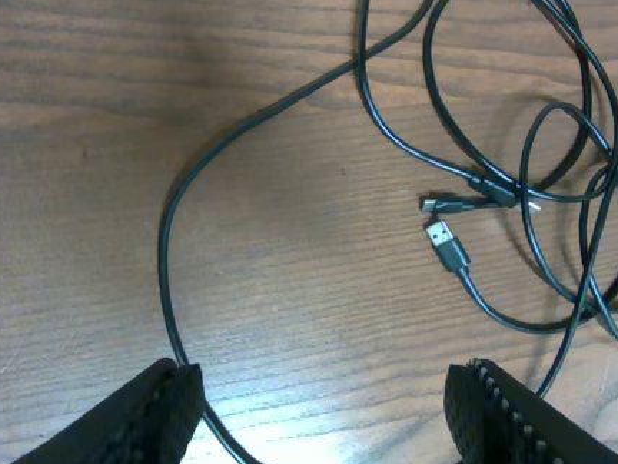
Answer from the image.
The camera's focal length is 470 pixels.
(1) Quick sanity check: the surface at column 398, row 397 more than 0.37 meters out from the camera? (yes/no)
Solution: No.
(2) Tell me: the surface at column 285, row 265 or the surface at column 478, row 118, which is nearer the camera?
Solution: The surface at column 285, row 265.
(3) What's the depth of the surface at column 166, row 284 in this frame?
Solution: Roughly 0.235 meters.
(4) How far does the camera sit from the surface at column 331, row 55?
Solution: Roughly 0.273 meters.
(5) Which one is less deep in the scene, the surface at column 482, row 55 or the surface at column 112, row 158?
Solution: The surface at column 112, row 158.
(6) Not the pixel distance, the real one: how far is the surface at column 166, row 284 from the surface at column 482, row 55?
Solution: Roughly 0.244 meters.
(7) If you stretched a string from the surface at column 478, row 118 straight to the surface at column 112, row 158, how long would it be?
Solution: Roughly 0.219 meters.
